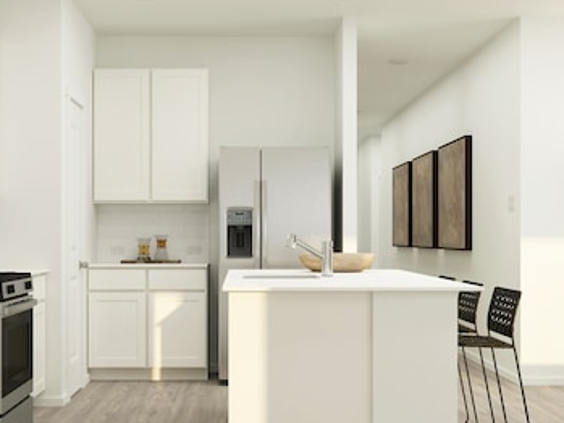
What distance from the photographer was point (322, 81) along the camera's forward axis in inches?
262

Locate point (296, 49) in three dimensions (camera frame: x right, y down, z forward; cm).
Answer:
(12, -138, 664)

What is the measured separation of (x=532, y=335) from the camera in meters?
6.02

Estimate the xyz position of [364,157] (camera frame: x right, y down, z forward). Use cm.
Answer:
(143, -94, 1359)

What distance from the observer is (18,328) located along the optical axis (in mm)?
4213

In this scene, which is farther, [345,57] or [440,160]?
[440,160]

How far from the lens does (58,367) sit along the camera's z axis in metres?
5.09

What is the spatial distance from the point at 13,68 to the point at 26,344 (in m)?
1.97

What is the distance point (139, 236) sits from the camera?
6461mm

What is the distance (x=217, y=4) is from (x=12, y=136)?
69.5 inches

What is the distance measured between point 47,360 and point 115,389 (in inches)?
30.4

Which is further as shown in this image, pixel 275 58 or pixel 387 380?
pixel 275 58

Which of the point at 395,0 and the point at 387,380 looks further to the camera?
the point at 395,0

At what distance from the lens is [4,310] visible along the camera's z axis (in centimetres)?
399

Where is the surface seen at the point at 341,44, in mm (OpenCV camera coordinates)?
(470, -1324, 6207)

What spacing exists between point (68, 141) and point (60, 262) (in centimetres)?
90

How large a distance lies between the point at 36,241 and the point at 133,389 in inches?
54.5

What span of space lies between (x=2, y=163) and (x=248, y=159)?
1823mm

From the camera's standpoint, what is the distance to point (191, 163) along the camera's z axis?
20.5 ft

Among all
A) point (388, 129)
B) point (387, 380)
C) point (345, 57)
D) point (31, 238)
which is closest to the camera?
point (387, 380)

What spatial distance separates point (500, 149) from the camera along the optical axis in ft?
21.3

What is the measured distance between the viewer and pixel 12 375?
13.4 ft

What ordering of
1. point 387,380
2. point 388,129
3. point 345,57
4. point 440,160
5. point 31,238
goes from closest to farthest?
point 387,380 < point 31,238 < point 345,57 < point 440,160 < point 388,129
